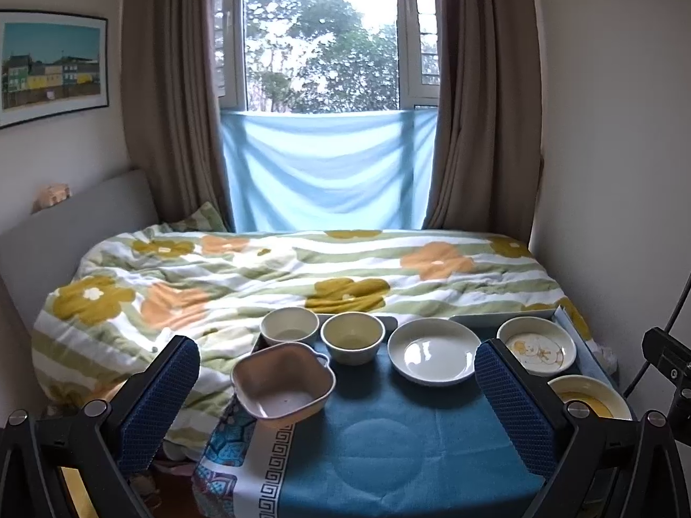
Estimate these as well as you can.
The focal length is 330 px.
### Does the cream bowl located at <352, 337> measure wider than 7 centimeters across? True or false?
true

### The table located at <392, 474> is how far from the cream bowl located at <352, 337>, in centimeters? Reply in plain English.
Between the cream bowl located at <352, 337> and the table, the distance is 28.9 centimeters.

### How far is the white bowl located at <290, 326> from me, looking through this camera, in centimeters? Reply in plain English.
The range from the camera to the white bowl located at <290, 326> is 64.2 centimeters.

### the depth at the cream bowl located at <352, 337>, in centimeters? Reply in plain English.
The distance between the lens and the cream bowl located at <352, 337> is 61.2 centimeters.

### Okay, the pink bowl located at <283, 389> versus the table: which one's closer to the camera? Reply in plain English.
Between the pink bowl located at <283, 389> and the table, the lens is nearest to the table.

